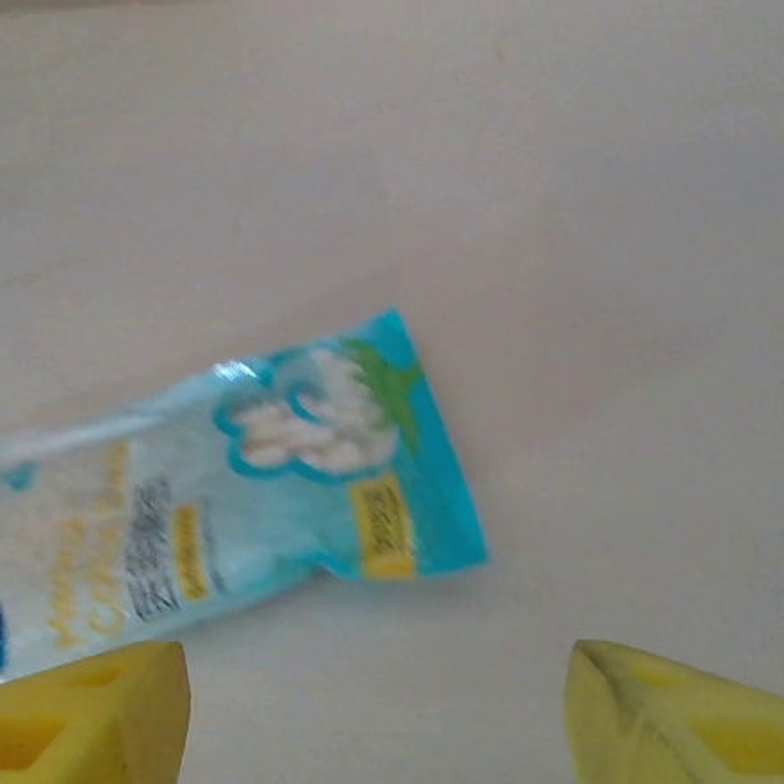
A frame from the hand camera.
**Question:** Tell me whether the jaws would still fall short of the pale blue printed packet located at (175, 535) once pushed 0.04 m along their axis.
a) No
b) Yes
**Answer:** b

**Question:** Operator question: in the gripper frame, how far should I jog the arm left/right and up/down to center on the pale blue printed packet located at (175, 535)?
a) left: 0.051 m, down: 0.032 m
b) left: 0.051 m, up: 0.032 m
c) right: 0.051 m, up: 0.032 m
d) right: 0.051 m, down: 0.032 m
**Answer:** a

